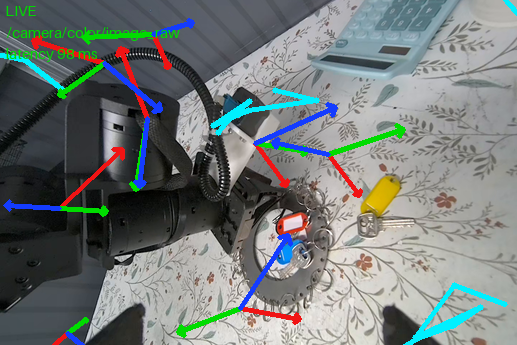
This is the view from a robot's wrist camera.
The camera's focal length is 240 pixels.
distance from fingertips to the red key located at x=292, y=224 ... 0.205 m.
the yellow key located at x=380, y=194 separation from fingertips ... 0.205 m.
